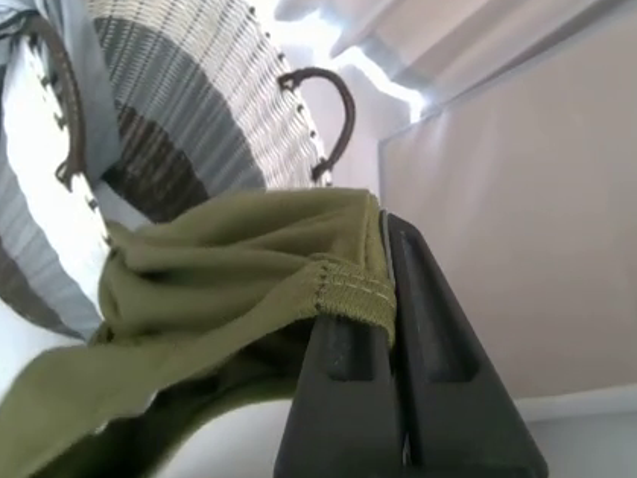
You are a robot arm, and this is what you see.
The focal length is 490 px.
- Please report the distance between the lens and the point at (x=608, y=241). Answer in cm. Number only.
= 88.8
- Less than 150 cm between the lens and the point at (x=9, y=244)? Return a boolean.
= True
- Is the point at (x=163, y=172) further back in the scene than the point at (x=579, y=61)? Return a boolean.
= False
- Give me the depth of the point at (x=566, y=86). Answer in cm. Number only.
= 107.8
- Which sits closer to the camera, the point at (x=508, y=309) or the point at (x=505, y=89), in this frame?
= point at (x=508, y=309)
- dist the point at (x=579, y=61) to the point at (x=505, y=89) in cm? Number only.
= 17.9
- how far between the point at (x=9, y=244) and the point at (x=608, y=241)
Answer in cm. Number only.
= 96.0
